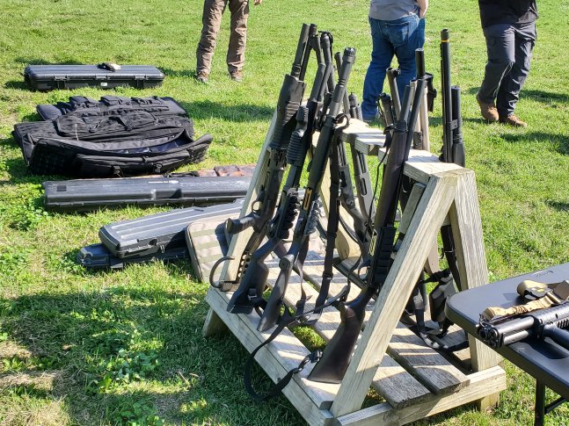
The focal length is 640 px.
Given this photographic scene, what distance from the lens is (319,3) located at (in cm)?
1944

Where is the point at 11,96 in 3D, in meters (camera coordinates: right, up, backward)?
(-3.91, 1.69, -9.64)

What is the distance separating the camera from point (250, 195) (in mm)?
4055

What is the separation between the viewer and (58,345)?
4.21 metres

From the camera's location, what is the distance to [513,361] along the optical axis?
2.24m

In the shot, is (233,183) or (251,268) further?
(233,183)

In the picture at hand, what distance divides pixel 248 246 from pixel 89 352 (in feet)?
3.98

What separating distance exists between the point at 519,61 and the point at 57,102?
252 inches

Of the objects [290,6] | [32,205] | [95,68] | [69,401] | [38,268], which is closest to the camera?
[69,401]

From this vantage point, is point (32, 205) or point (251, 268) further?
point (32, 205)

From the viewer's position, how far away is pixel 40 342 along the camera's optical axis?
424 cm

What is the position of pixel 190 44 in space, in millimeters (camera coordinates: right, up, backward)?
(-1980, 3587, -13824)

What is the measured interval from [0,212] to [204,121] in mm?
3385

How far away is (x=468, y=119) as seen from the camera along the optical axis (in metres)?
9.12

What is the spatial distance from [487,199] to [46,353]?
444 centimetres

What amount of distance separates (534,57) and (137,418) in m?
12.9

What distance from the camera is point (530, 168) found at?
7340mm

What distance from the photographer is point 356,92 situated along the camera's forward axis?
10419mm

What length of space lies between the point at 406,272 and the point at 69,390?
212 centimetres

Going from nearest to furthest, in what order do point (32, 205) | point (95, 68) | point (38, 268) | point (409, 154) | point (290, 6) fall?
point (409, 154) < point (38, 268) < point (32, 205) < point (95, 68) < point (290, 6)

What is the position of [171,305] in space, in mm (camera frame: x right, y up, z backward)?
(-800, -657, -4645)

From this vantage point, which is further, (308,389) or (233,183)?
(233,183)

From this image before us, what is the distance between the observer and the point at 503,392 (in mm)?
3760
